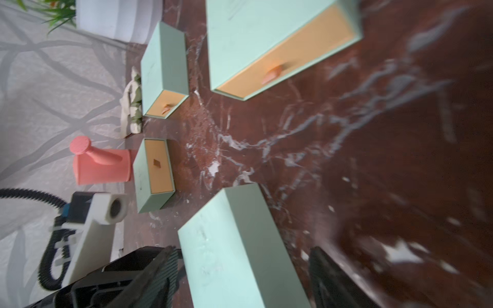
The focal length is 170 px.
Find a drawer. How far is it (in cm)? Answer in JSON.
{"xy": [327, 32], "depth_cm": 8.5}
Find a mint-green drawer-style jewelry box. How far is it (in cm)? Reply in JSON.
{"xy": [240, 268], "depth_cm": 10.8}
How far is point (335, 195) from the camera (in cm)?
10.2
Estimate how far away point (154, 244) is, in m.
0.347
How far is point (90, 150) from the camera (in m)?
0.415
